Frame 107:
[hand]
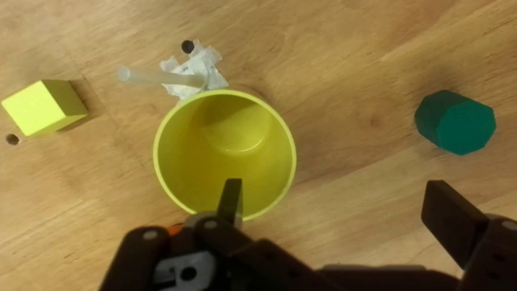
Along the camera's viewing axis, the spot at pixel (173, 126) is 7.7 inches out.
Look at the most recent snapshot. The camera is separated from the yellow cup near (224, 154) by 10.5 inches.
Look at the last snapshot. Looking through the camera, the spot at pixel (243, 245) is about 3.9 inches away.
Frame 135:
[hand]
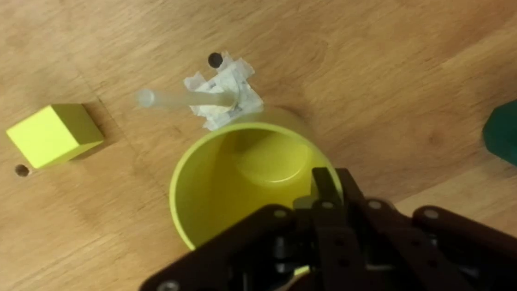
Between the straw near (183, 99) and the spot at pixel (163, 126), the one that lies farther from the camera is the spot at pixel (163, 126).
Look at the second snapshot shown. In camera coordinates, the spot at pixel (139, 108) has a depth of 8.9 inches.
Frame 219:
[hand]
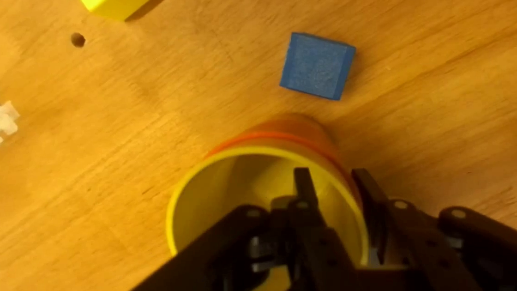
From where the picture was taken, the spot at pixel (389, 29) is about 7.5 inches away.
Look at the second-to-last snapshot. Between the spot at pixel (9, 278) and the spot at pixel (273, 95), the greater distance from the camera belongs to the spot at pixel (9, 278).
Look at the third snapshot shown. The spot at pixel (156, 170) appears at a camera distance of 9.7 inches.
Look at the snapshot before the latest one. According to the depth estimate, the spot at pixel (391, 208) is 5.0 inches from the camera.
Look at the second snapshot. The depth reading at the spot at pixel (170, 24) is 8.2 inches.
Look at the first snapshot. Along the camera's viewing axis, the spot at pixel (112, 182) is 11.2 inches out.
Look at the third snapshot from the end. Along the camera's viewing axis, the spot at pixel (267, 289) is 3.3 inches out.
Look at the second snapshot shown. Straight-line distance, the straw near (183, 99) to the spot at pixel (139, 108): 3.3 inches.
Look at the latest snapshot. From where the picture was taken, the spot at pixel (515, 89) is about 7.4 inches away.
